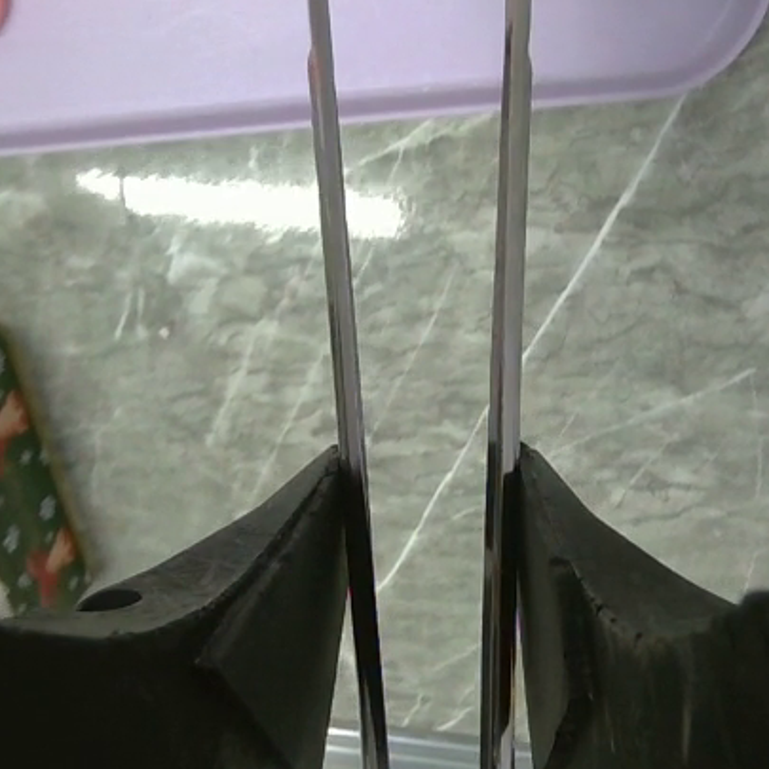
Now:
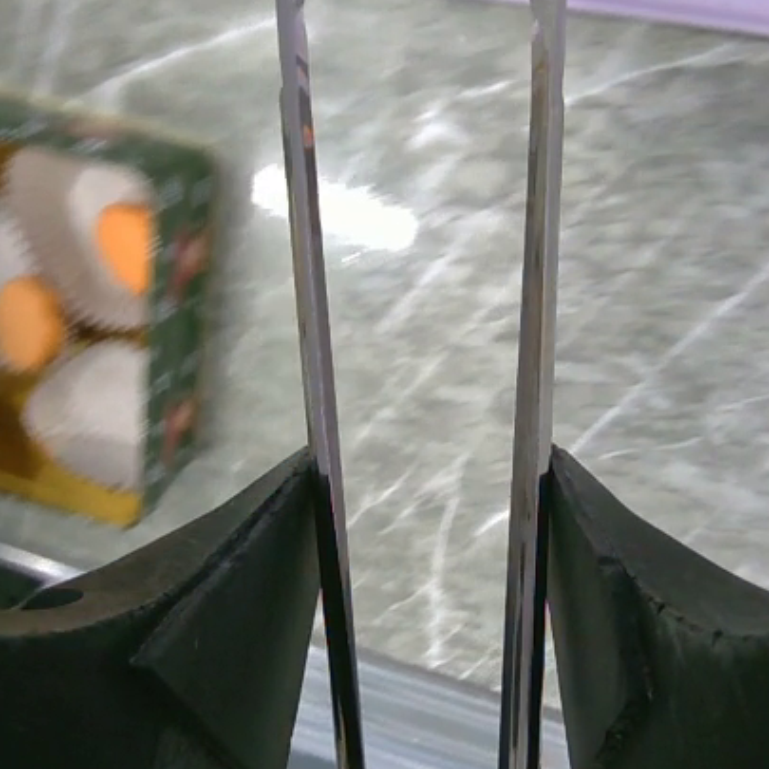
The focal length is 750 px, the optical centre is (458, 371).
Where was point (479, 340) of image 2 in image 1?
[300, 437]
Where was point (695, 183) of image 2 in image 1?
[445, 257]
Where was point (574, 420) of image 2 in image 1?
[415, 490]
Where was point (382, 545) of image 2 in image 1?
hidden
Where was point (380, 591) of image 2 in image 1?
hidden
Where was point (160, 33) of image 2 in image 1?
out of view
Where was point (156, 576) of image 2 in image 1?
on the gripper
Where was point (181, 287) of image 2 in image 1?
[1, 455]
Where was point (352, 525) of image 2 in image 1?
hidden
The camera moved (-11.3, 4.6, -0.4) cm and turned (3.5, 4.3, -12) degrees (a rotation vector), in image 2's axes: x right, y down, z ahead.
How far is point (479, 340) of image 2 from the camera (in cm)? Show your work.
Same point in image 1: (300, 437)
Lens distortion: small
Corrected for the turn = (300, 437) rotated by (-3.5, -4.3, 12) degrees = (224, 444)
Shift in x = 224 - 479 = -255 px
Pixels from centre = 224 - 458 = -234 px
Depth = (focal length × move right - pixels from centre × move ahead) / shift = (750 × (-11.3) - (-234) × (-0.4)) / (-255) = (-8475 - 93.6) / (-255) = -8568.6 / (-255) = 33.6 cm
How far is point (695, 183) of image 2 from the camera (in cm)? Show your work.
Same point in image 1: (445, 257)
Lens distortion: small
Corrected for the turn = (445, 257) rotated by (-3.5, -4.3, 12) degrees = (408, 297)
Shift in x = 408 - 695 = -287 px
Pixels from centre = 408 - 458 = -50 px
Depth = (focal length × move right - pixels from centre × move ahead) / shift = (750 × (-11.3) - (-50) × (-0.4)) / (-287) = (-8475 - 20) / (-287) = -8495 / (-287) = 29.6 cm
